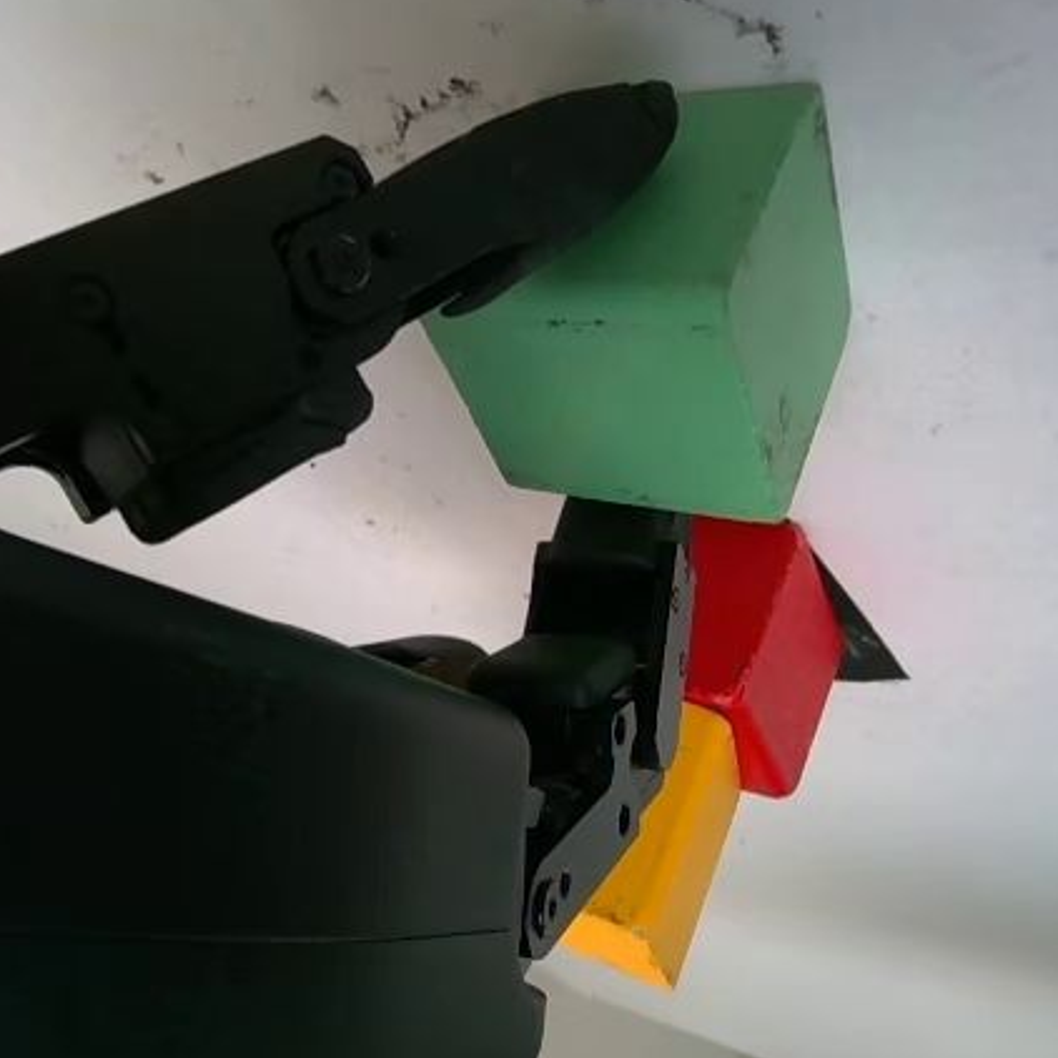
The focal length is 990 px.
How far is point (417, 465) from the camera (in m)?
0.30
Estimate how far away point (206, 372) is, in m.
0.09
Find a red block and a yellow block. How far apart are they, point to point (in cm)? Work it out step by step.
Red block: pixel (768, 640), depth: about 21.4 cm
Yellow block: pixel (640, 921), depth: about 18.6 cm
Gap in the image plane: about 5.9 cm
Depth gap = 21.4 - 18.6 = 2.8 cm
Straight-line distance = sqrt(gap in the image plane^2 + depth gap^2) = sqrt(5.9^2 + 2.8^2) = 6.5 cm
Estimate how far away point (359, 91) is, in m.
0.20
